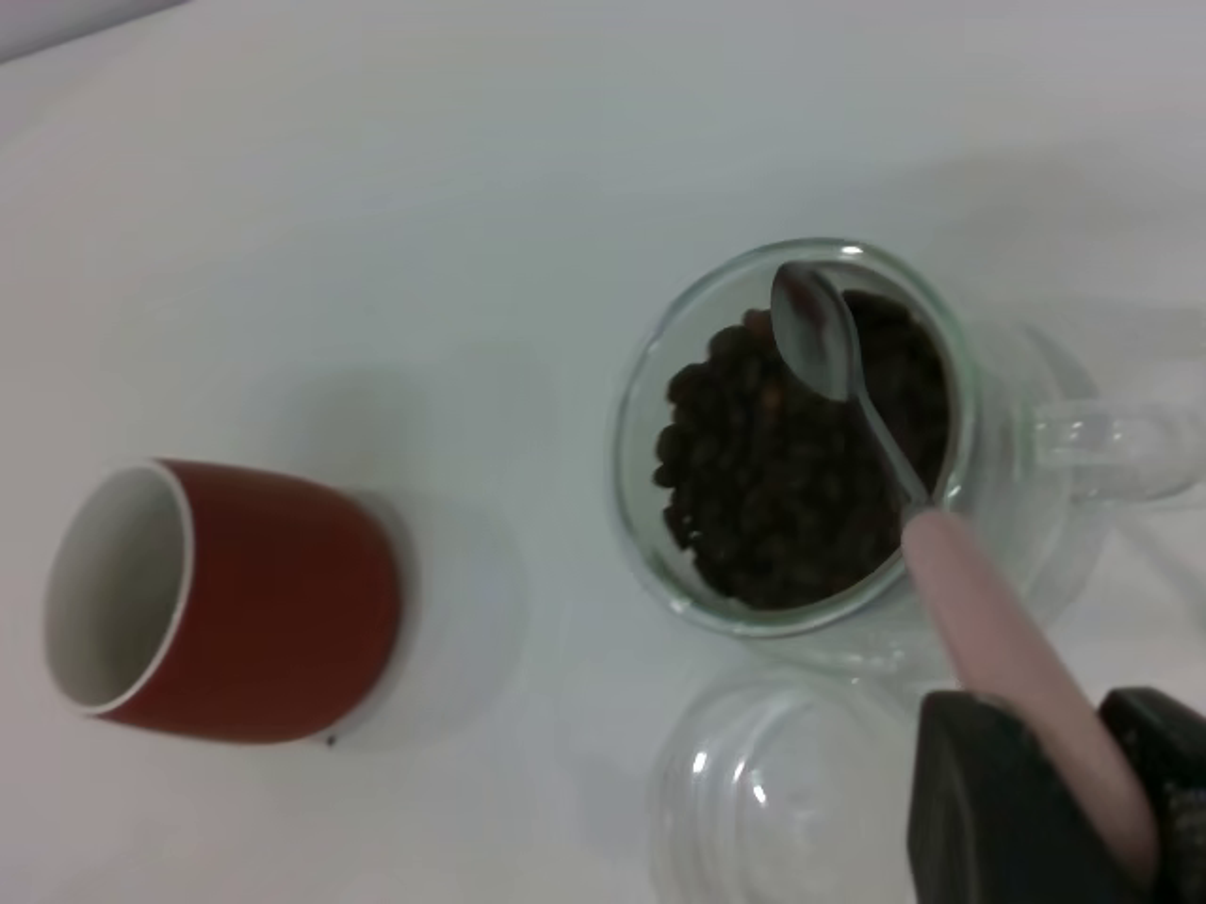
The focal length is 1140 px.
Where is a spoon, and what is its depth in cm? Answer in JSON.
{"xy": [1003, 658], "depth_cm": 12.4}
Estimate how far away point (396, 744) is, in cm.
39.1
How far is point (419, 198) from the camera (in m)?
0.451
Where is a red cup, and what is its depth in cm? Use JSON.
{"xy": [223, 603], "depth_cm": 34.1}
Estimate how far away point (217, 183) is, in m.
0.534
